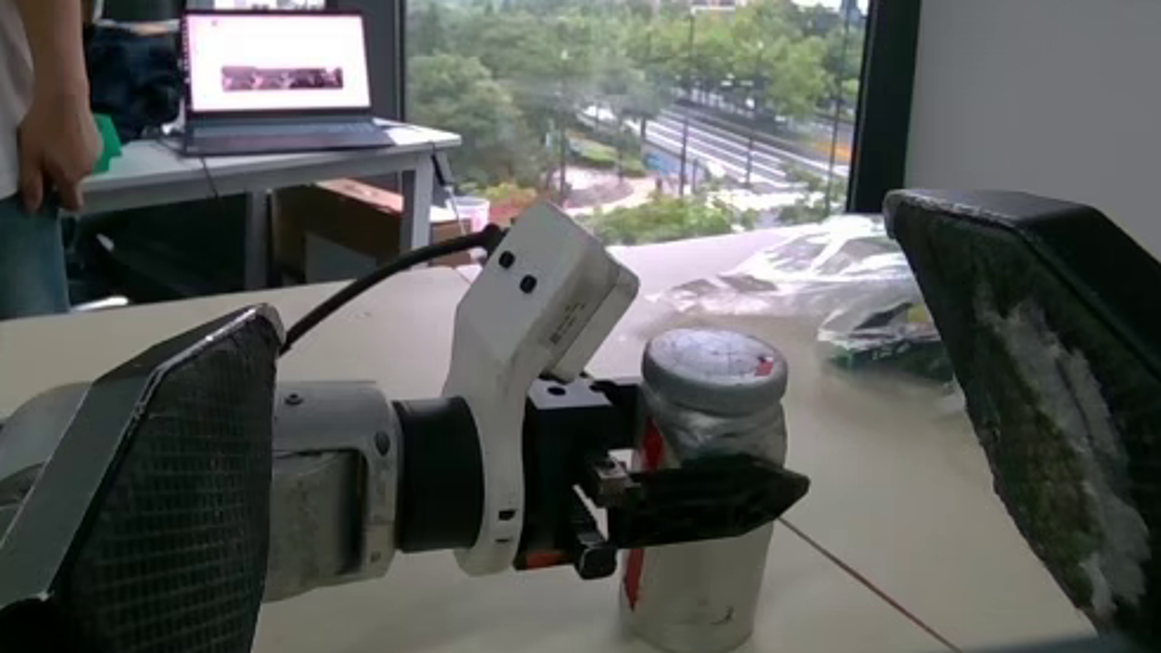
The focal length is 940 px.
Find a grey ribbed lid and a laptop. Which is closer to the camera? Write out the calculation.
Grey ribbed lid: pixel (710, 370), depth ≈ 30.6 cm
Laptop: pixel (275, 79), depth ≈ 137.4 cm
Comparison: 30.6 < 137.4
Answer: grey ribbed lid
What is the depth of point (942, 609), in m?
0.384
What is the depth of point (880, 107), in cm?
111.8
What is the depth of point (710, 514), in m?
0.297
